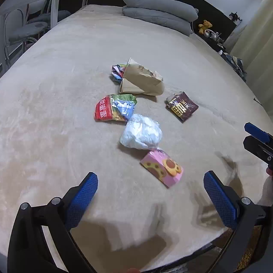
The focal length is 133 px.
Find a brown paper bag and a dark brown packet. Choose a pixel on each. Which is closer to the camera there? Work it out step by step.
Brown paper bag: pixel (143, 80), depth ~ 22.8 cm
Dark brown packet: pixel (182, 106), depth ~ 26.9 cm
Depths: 22.8 < 26.9
Closer to the camera: brown paper bag
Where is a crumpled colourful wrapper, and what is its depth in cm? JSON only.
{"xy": [118, 72], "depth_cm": 23.5}
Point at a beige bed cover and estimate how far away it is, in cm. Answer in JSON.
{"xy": [43, 122], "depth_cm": 16.1}
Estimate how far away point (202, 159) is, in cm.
24.9
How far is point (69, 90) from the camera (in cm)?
20.1
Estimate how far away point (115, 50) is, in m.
0.324
